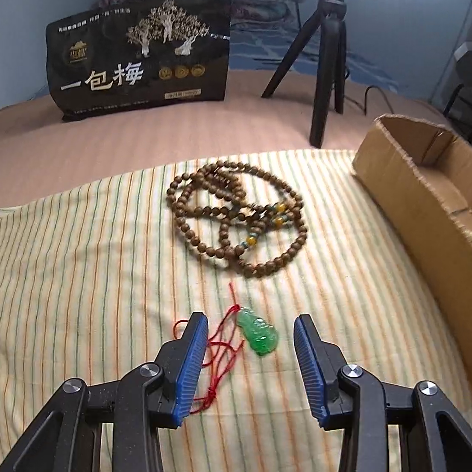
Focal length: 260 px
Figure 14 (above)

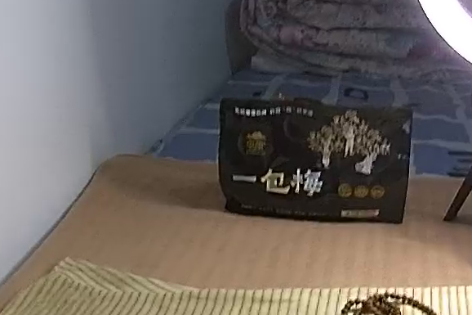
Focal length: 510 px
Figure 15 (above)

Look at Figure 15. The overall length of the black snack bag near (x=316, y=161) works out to 0.237 meters.
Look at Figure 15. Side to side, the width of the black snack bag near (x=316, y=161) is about 0.149 meters.
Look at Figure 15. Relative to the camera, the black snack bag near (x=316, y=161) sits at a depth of 0.614 meters.
